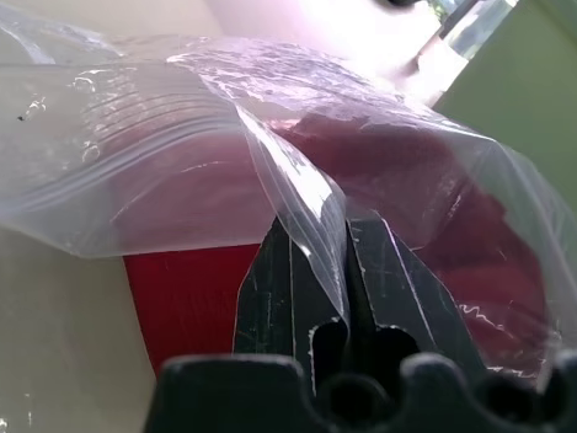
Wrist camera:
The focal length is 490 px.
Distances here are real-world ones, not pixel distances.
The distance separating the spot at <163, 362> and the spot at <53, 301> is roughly 0.04 m.
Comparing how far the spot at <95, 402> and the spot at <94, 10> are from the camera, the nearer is the spot at <95, 402>.
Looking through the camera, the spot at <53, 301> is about 0.14 m away.
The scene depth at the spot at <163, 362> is 0.15 m.
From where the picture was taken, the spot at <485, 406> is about 0.06 m away.
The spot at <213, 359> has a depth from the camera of 0.06 m.
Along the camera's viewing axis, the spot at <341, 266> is 0.08 m out.
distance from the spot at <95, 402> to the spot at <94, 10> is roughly 0.16 m
